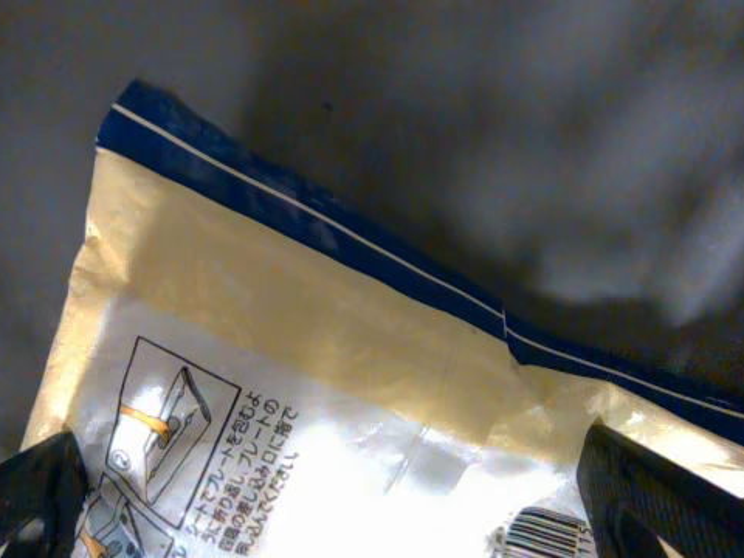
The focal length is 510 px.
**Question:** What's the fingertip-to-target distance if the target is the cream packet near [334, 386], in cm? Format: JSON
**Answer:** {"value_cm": 1.6}

